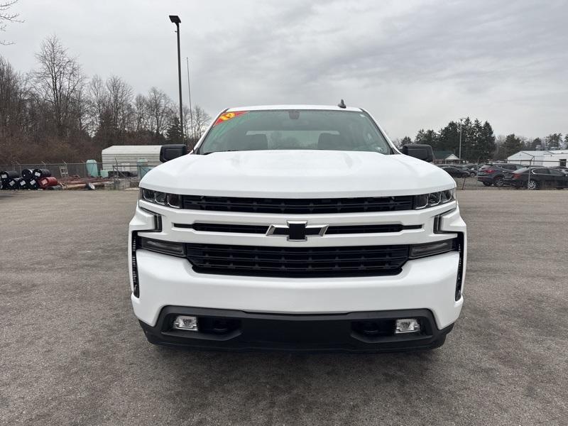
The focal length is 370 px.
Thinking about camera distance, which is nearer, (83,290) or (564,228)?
(83,290)

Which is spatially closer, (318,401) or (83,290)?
(318,401)

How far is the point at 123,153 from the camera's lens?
131ft

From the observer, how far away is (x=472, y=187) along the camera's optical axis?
23.4 meters

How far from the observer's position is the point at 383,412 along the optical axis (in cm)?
209

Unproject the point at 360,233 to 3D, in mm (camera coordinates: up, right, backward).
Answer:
(-109, 411, -2000)

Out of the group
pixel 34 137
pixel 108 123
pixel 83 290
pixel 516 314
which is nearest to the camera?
pixel 516 314

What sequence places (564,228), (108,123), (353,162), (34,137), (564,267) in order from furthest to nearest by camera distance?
(108,123)
(34,137)
(564,228)
(564,267)
(353,162)

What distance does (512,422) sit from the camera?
2000 millimetres

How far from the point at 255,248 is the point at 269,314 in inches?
13.9

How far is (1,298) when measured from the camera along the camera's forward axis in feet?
12.8

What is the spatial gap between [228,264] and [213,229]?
0.69 ft

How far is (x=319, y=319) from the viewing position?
1.91 m

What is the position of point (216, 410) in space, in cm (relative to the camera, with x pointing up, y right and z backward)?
(-112, -38, -211)

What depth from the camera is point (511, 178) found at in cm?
2273

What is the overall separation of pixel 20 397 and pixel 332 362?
1.97m

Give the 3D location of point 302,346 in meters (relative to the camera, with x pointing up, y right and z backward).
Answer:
(-0.71, 0.10, -1.98)

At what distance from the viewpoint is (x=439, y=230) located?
2.12 m

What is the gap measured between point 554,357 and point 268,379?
207cm

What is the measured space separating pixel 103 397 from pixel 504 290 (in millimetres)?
3967

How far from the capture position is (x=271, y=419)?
6.70ft

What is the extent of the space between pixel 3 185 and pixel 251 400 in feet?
81.6
